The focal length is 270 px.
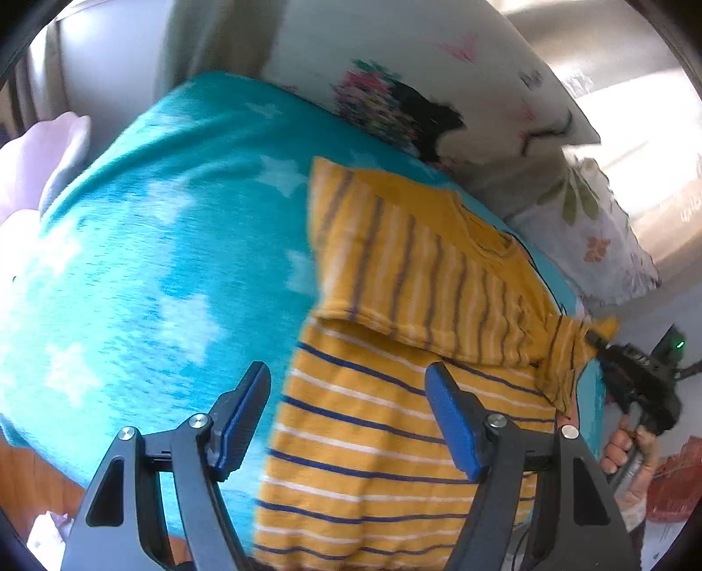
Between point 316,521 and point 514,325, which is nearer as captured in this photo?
point 316,521

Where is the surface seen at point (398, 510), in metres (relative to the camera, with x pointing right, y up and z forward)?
(0.042, -0.181, 0.170)

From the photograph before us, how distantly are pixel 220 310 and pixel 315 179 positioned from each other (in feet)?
0.478

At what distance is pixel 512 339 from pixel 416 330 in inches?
6.53

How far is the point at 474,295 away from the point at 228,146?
0.314 meters

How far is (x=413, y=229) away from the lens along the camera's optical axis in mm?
269

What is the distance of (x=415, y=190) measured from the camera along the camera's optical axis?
31.2 centimetres

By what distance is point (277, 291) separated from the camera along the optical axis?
21.1 centimetres

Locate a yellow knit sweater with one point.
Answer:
(394,417)

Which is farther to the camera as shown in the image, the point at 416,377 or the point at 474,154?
the point at 474,154

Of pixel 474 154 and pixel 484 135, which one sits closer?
pixel 484 135

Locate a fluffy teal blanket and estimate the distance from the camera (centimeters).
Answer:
(153, 263), 17.1 centimeters

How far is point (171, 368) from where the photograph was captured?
155 millimetres

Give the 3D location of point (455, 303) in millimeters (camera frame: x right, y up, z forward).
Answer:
(111, -10, 264)

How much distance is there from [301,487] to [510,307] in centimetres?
31.7

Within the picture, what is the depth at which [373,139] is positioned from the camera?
0.337 m

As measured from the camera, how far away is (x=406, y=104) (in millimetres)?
248

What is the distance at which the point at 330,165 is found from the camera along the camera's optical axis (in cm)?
24.5

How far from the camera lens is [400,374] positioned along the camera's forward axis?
0.221 metres
